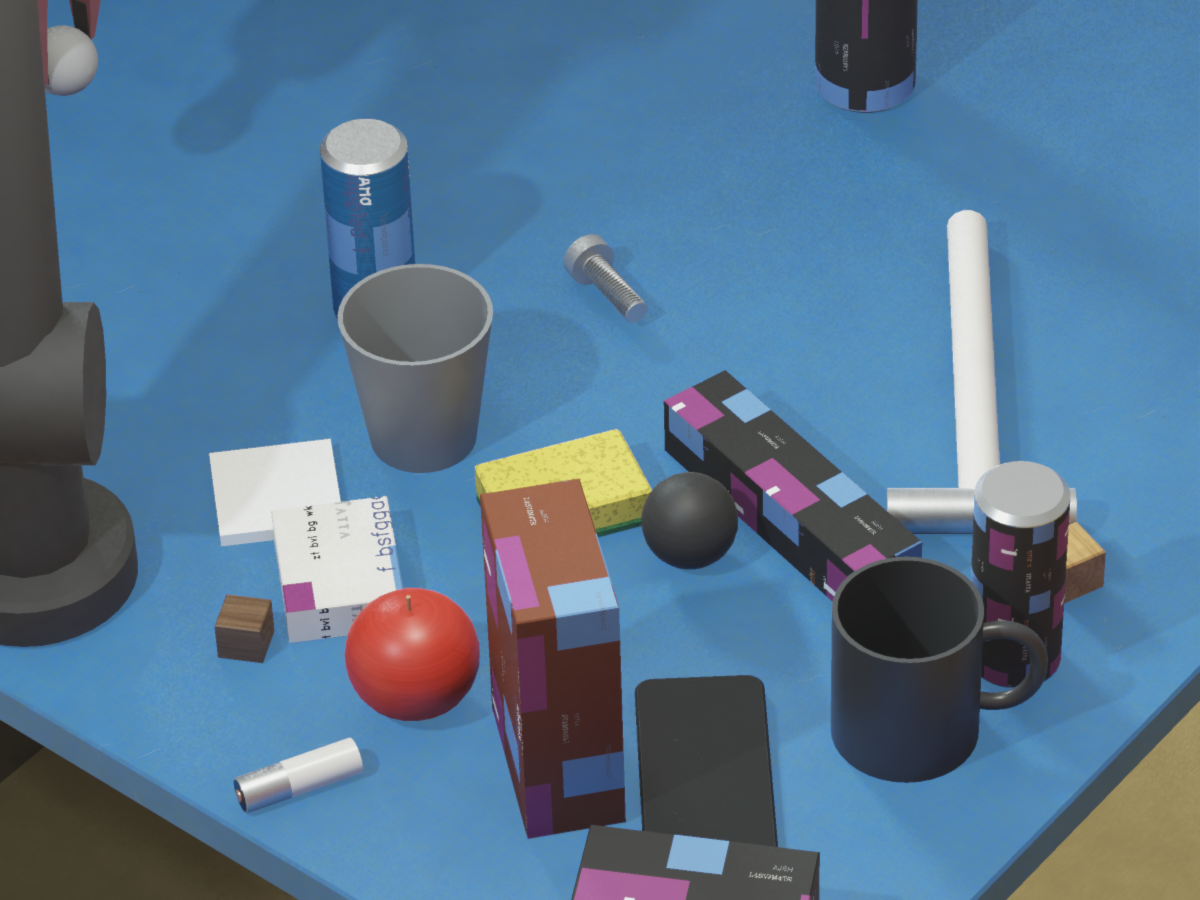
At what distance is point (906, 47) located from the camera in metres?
3.000

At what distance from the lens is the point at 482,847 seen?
2.553 metres

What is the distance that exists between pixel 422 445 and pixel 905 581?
33.4 centimetres

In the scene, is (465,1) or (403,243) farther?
(465,1)

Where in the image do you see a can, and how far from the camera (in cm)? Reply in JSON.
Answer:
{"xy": [365, 202], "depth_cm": 280.0}

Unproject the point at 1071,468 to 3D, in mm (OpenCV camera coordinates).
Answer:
(282, 11, 2768)

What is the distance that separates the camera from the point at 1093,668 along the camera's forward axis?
8.673 feet

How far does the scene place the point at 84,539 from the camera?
105.66 inches

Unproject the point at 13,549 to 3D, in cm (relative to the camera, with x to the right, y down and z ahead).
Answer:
(-33.6, 5.7, 265.6)

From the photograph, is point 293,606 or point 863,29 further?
point 863,29

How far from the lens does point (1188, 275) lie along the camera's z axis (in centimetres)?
289.7

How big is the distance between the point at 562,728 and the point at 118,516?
1.146ft

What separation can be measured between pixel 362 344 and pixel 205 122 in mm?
324

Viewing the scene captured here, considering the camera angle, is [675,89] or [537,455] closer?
[537,455]

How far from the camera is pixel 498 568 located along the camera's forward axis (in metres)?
2.486

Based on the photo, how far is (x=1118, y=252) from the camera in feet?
9.565

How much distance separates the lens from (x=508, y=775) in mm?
2593

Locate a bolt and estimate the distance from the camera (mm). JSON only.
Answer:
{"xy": [599, 271], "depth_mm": 2882}

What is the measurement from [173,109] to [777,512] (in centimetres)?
58.0
